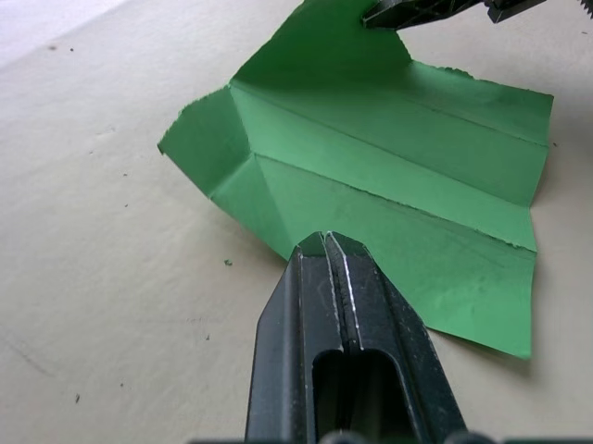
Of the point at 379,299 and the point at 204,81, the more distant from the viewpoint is the point at 204,81.
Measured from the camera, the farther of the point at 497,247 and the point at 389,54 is the point at 389,54.
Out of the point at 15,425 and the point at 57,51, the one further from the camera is the point at 57,51.
